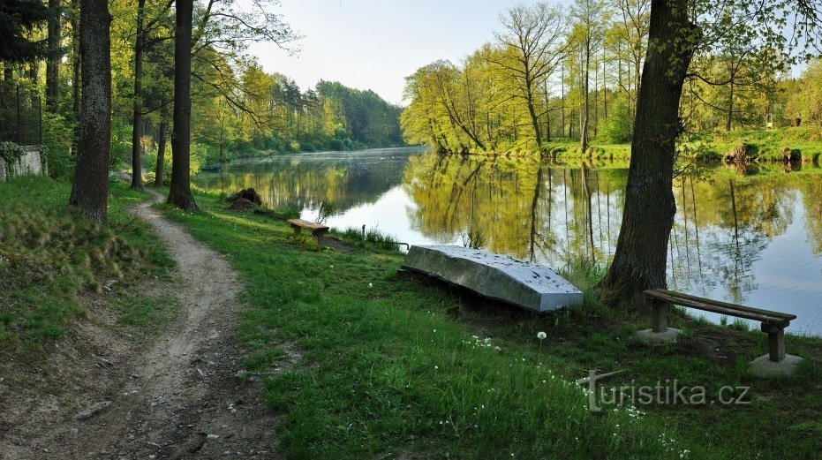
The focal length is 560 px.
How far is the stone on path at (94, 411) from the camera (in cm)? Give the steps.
Edge pixels: (75, 420), (111, 401)
Physical size: about 35.3 cm
Size in the image = sqrt((111 - 75)^2 + (420 - 401)^2) = 41 px
Distance = focal length * physical size / size in the image = 560 * 35.3 / 41 = 482.1 cm
